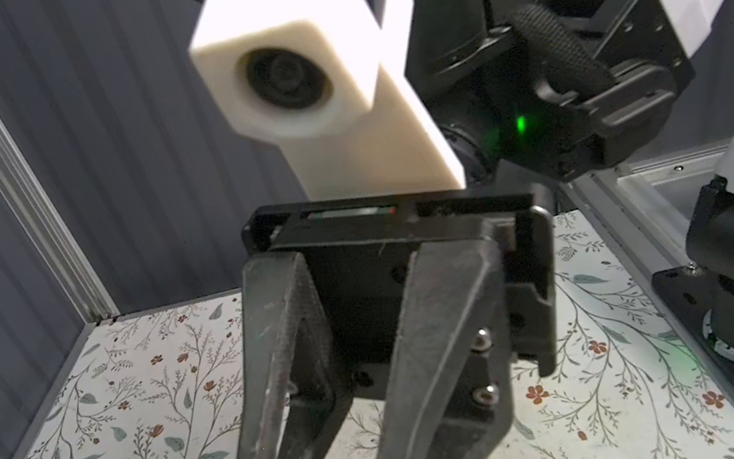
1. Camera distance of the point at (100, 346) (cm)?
In this image, the depth of the point at (100, 346) is roughly 68.0 cm.
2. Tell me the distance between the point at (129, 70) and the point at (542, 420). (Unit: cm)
Measured in 3D, the distance from the point at (129, 70) to the point at (542, 420) is 59.0 cm.
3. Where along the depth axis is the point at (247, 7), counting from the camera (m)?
Measured from the camera, the point at (247, 7) is 0.104 m away.
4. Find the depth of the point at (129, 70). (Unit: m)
The point at (129, 70) has a depth from the camera of 0.620 m.
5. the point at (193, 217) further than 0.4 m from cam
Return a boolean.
true
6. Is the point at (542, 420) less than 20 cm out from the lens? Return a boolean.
false
